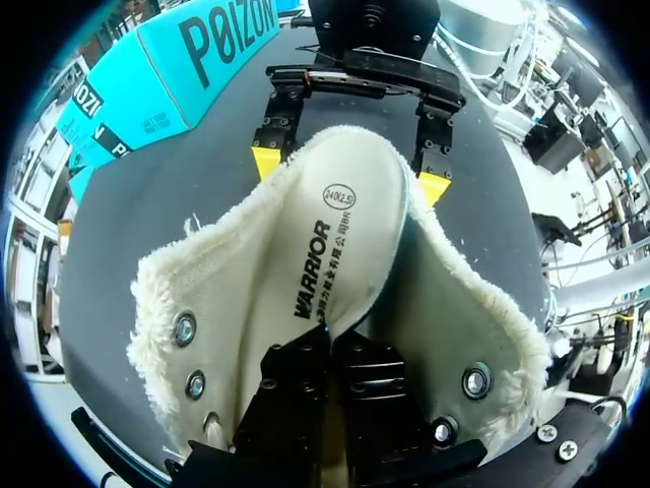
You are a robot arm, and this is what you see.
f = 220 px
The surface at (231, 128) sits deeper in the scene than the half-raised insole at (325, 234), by seven centimetres.
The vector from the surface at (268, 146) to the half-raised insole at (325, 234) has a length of seven centimetres.
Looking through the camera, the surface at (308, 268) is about ten centimetres away.
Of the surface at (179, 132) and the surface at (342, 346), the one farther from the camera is the surface at (179, 132).
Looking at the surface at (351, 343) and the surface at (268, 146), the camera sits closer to the surface at (351, 343).
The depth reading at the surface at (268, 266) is ten centimetres.
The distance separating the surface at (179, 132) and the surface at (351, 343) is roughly twenty-seven centimetres.
